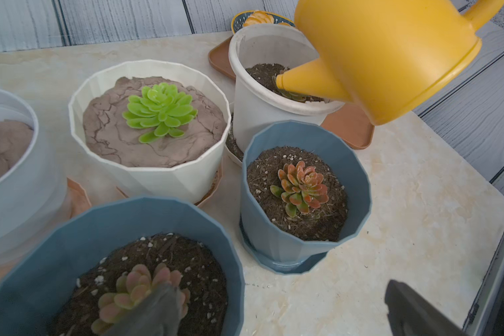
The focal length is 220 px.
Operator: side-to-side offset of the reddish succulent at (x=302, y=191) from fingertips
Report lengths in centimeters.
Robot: right 2.9
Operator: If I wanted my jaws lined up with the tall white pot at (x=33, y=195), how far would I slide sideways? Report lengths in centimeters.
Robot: left 19.2
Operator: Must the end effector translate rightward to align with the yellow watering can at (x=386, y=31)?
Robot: yes
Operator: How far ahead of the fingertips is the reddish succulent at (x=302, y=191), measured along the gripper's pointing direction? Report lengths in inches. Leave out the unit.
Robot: 5.4
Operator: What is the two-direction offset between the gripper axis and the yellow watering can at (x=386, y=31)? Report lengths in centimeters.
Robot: right 7.6 and up 9.4
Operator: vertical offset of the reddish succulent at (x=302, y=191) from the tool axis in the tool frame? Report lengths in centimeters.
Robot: down 4.5
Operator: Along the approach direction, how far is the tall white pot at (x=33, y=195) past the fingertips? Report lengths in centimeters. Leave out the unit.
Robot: 8.4
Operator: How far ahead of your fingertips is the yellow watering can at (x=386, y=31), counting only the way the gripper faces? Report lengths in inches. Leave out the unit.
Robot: 4.4
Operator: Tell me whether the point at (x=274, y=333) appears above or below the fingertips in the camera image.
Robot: below
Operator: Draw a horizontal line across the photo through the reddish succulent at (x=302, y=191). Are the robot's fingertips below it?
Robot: yes
